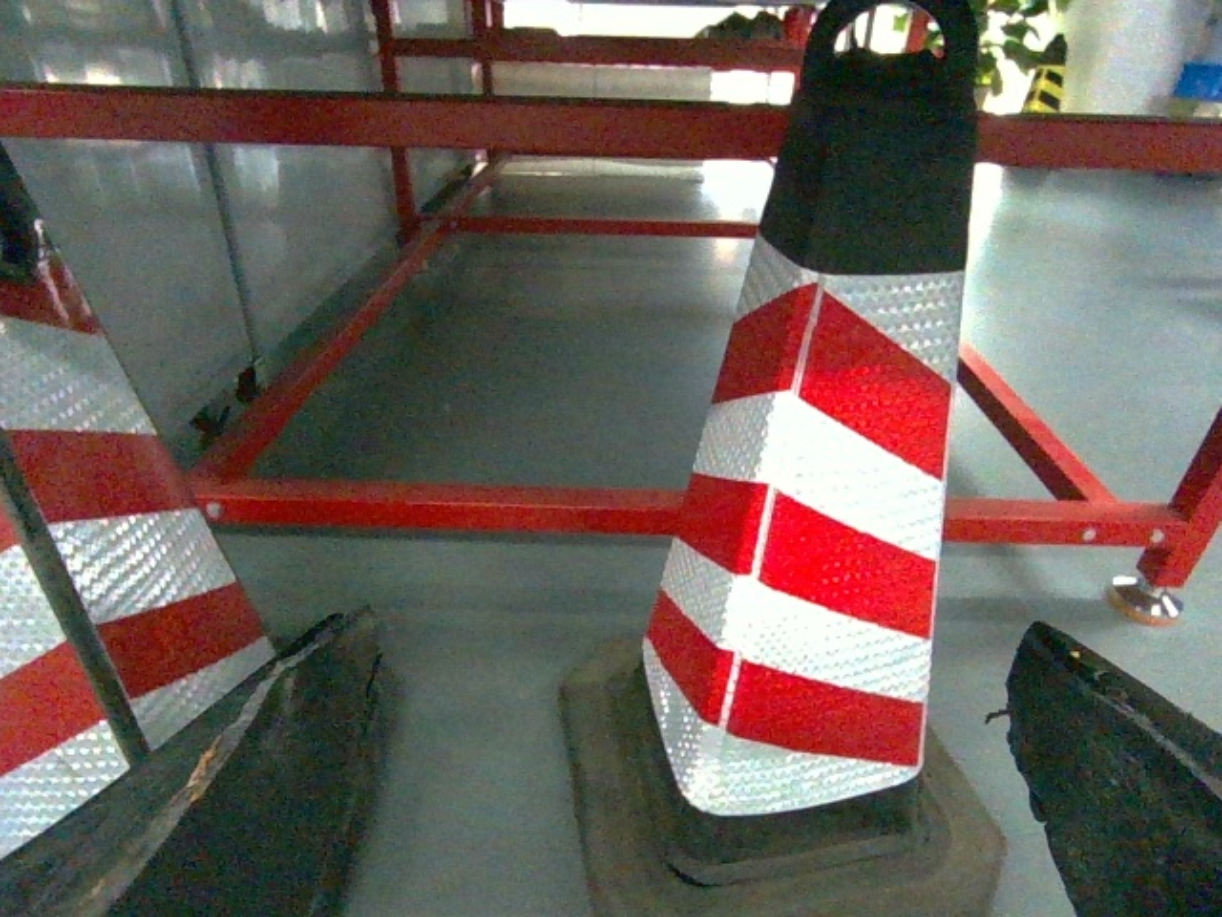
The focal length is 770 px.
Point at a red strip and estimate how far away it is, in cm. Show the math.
Position in the image: (863, 381)
Edges: (855, 430), (904, 352)
Size in pixels = √((904 - 855)² + (430 - 352)²) = 92 px
Physical size ≈ 5.4 cm
Distance = focal length × physical size / size in pixels = 770 × 5.4 / 92 = 45.2 cm
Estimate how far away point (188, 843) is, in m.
0.065
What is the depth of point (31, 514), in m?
0.413
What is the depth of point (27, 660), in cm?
45.4
